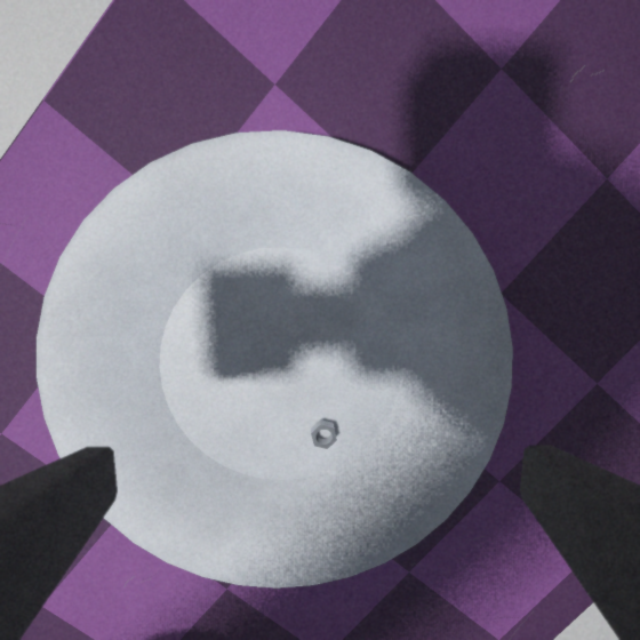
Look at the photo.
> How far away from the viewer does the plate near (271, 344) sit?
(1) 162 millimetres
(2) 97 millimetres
1
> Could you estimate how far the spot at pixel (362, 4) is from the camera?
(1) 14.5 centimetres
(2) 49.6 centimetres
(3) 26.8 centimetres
1
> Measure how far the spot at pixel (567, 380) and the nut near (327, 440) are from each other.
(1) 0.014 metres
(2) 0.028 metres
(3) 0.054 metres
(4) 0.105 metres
4
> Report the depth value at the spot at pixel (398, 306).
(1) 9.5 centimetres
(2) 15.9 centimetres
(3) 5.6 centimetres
2
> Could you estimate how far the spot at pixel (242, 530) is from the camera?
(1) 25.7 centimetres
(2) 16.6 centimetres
2
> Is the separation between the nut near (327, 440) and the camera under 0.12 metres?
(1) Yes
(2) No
2
